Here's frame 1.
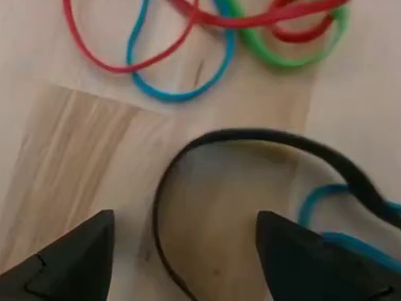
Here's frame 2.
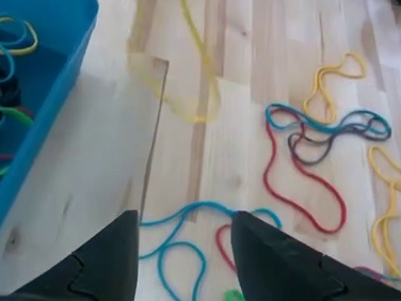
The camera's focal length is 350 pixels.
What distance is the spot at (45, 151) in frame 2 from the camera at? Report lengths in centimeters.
Roughly 25.1cm.
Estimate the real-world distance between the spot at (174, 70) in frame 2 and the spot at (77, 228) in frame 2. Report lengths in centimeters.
Roughly 17.8cm.
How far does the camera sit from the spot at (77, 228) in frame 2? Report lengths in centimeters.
Roughly 23.5cm.
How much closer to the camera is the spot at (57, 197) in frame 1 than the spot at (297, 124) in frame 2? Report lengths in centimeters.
26.3cm.
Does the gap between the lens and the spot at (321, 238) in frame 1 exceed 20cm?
No.
